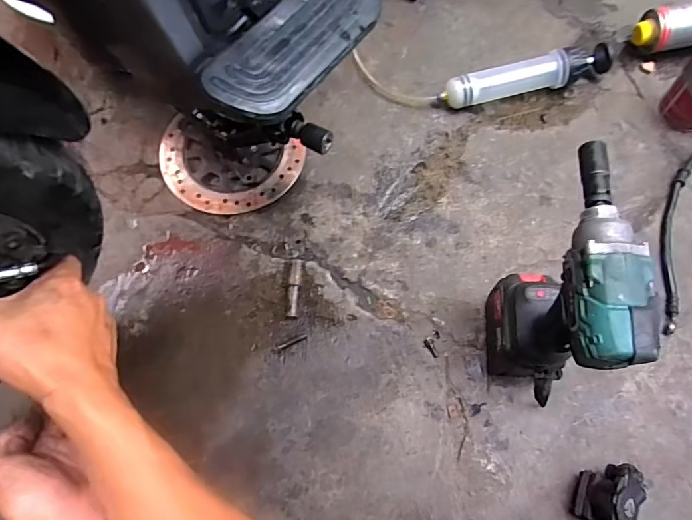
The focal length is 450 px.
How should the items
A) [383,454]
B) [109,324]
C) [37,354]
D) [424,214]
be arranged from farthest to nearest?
1. [424,214]
2. [383,454]
3. [109,324]
4. [37,354]

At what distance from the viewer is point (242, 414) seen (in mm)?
577

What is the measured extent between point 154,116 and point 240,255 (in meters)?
0.268

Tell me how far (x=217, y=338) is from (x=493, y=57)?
616 mm

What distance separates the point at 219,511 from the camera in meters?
0.288

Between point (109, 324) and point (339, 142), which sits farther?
point (339, 142)

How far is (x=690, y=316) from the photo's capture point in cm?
56.5

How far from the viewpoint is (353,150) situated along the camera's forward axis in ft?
2.326

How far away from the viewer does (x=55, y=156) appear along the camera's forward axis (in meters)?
0.408

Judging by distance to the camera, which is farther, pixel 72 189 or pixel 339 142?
pixel 339 142

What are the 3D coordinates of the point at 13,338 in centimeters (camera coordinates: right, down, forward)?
(-22.1, 5.5, 33.3)

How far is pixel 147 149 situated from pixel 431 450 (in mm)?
599

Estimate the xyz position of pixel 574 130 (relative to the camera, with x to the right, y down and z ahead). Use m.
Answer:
(0.367, -0.207, 0.700)

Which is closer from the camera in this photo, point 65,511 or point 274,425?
point 65,511

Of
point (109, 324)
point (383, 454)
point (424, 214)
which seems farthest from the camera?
point (424, 214)

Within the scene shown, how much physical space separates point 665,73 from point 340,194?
570 mm

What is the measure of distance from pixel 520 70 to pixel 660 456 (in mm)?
579

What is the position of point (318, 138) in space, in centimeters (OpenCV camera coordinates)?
(-2.9, -14.1, 55.1)

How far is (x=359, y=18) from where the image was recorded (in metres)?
0.417

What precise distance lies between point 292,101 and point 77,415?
0.906 ft

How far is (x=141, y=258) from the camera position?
0.672 m

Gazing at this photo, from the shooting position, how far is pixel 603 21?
29.95 inches

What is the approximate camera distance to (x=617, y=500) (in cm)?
43.1
